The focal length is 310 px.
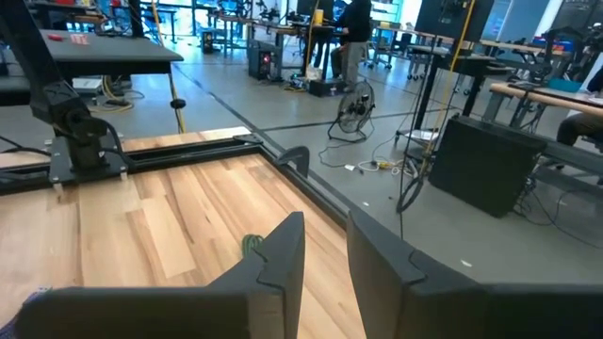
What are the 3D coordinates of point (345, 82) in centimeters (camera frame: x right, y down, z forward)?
(72.7, -140.3, 482.0)

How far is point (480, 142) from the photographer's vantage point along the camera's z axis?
216.4cm

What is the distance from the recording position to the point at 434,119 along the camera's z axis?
3855 millimetres

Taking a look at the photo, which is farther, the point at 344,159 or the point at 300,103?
the point at 300,103

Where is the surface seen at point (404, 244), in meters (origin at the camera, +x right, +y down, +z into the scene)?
(0.027, 0.019, 0.078)

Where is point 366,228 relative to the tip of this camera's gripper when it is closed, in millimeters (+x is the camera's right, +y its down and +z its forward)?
(9, -2, -20)

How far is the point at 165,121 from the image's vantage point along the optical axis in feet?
10.170

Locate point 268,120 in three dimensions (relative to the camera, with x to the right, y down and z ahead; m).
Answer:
(-0.350, -0.592, 3.540)

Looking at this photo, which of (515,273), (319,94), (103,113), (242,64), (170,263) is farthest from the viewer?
(242,64)

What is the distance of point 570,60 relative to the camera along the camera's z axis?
7.635ft

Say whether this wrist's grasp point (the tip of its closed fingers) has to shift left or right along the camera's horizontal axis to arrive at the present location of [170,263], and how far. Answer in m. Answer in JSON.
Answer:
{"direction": "left", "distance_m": 0.196}

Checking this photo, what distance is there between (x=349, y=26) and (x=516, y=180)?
3254 millimetres

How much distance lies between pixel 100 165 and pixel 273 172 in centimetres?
35.0

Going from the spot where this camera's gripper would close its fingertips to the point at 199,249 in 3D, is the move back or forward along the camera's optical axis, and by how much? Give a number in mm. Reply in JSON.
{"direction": "forward", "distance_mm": 359}

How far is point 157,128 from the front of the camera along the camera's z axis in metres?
2.912

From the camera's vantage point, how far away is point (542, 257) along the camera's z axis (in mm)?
1868

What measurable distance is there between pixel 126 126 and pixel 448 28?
297.5 cm

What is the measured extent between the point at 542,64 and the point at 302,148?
2.679 meters

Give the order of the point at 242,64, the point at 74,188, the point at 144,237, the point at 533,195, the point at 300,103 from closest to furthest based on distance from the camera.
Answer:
the point at 144,237, the point at 74,188, the point at 533,195, the point at 300,103, the point at 242,64

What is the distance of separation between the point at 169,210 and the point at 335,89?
449.9 centimetres

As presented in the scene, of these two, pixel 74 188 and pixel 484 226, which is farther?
pixel 484 226

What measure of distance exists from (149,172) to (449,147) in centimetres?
225.7

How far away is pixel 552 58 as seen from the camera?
2398 millimetres

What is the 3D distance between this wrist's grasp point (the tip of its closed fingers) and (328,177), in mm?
2392

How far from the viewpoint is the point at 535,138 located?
2.052 m

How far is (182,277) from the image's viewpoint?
0.416 metres

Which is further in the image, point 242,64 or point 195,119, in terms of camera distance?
point 242,64
